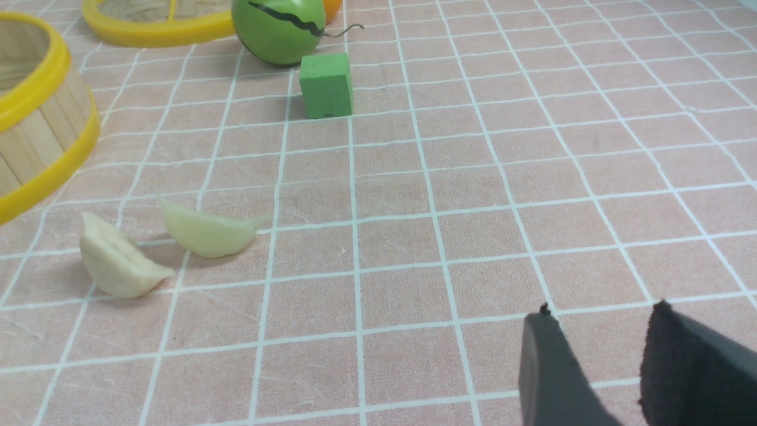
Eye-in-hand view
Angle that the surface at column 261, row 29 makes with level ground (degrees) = 87
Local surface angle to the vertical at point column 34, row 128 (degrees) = 1
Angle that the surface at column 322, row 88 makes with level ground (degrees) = 90
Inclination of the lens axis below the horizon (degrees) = 43
